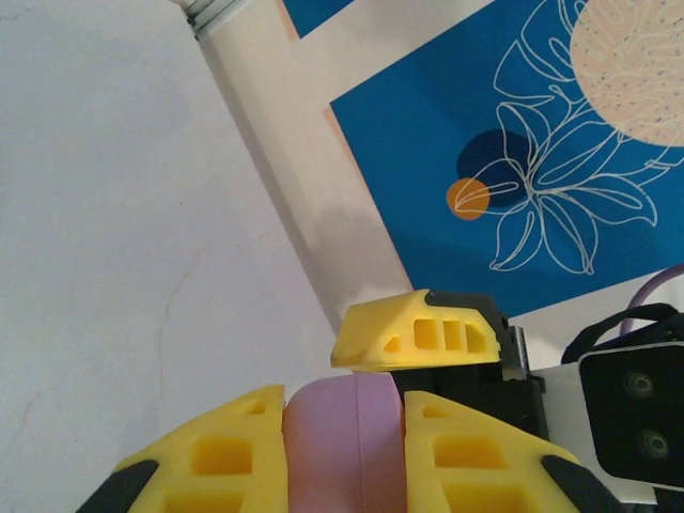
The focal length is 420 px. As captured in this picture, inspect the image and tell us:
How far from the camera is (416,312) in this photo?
0.476ft

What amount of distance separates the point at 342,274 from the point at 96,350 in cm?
43.1

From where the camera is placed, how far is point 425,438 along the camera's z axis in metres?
0.068

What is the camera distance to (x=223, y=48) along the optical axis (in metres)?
0.712

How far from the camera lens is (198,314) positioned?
0.438 meters

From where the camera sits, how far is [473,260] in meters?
0.631

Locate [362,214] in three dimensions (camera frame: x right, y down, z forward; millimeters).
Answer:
(33, -67, 681)

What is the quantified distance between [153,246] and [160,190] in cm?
7.3

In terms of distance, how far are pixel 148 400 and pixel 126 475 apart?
33.7cm

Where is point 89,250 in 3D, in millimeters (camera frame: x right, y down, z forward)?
(-219, -5, 361)

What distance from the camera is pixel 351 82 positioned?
64.7cm

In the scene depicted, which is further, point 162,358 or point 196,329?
point 196,329

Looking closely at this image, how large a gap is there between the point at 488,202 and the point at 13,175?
549 mm

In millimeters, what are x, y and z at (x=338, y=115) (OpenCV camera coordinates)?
(-7, -221, 664)

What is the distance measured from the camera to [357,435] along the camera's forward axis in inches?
2.86

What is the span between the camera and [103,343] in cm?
34.0

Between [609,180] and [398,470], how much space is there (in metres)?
0.605

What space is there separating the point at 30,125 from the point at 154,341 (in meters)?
0.215

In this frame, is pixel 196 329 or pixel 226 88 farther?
pixel 226 88

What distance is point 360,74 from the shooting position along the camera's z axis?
25.15 inches

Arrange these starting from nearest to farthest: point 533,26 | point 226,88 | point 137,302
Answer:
point 137,302 → point 533,26 → point 226,88

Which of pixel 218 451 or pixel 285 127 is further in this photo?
pixel 285 127

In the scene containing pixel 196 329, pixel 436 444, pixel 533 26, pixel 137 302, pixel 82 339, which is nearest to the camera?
pixel 436 444
